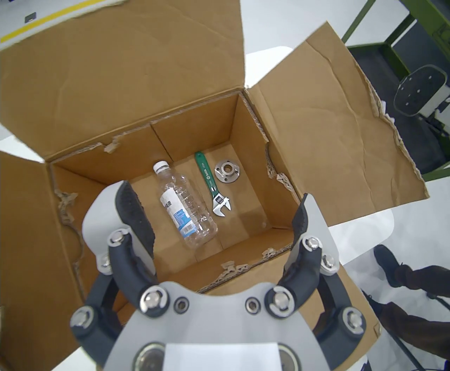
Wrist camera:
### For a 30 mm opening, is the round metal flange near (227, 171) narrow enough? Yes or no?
No

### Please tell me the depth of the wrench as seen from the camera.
367 mm.

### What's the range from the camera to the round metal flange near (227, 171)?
It's about 388 mm away.

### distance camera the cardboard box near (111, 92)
Close to 198 mm.

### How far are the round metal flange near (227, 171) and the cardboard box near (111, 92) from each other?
About 256 mm.

